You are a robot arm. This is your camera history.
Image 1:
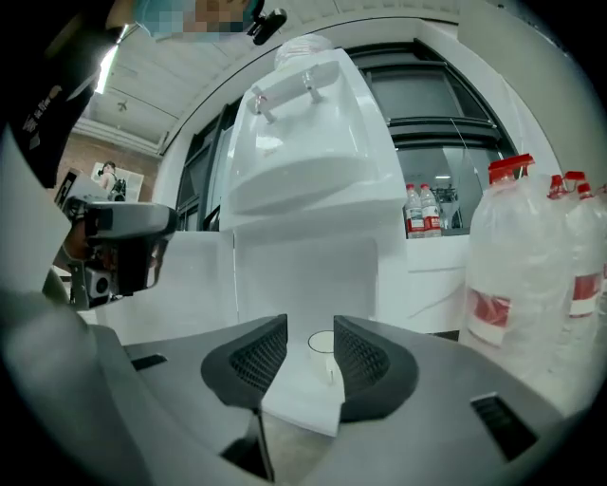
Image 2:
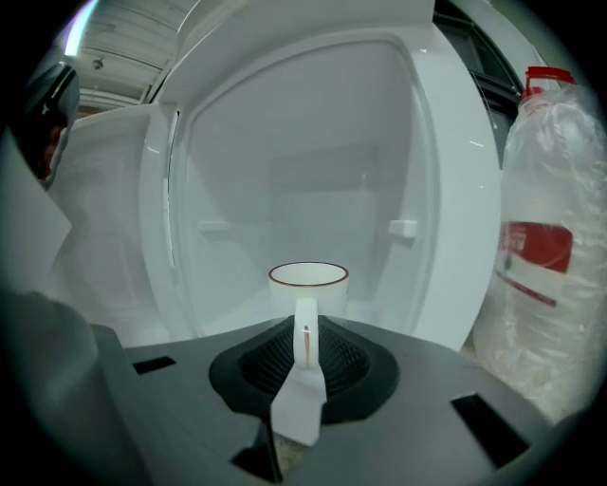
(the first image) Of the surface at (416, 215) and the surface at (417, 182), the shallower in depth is the surface at (416, 215).
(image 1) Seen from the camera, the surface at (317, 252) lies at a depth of 9 inches.
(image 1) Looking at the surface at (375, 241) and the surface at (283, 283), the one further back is the surface at (283, 283).
